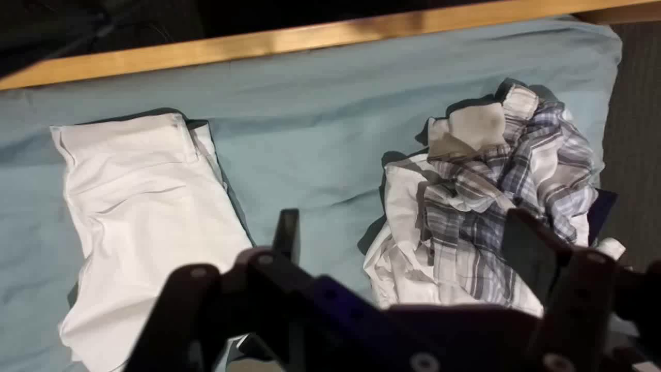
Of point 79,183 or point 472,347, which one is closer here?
point 472,347

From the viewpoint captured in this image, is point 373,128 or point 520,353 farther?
point 373,128

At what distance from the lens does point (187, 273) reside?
0.107 meters

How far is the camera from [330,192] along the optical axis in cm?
54.7

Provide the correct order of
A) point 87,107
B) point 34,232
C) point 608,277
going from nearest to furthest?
1. point 608,277
2. point 87,107
3. point 34,232

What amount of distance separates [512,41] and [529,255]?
1.445 feet

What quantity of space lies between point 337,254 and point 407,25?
33.3 cm

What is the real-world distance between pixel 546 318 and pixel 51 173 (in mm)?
584

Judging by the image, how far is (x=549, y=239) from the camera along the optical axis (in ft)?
0.428

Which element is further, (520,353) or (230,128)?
(230,128)

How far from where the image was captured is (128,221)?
505mm

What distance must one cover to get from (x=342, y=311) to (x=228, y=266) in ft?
1.565

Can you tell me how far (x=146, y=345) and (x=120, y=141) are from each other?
0.429 m

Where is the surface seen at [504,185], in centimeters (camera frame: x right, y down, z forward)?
(20.1, -0.2, 44.2)

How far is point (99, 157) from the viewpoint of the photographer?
0.461 metres

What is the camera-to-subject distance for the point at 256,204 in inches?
21.28

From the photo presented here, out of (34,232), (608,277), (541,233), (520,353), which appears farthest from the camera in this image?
(34,232)

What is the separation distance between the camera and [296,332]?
0.098 meters

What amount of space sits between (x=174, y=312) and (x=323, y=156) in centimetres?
44.1

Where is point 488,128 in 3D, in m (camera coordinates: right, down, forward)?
(0.193, -0.072, 0.468)

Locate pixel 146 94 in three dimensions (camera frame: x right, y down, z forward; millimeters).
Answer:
(-215, -108, 441)

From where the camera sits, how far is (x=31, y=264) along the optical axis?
0.546 metres

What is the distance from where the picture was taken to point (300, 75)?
0.465m
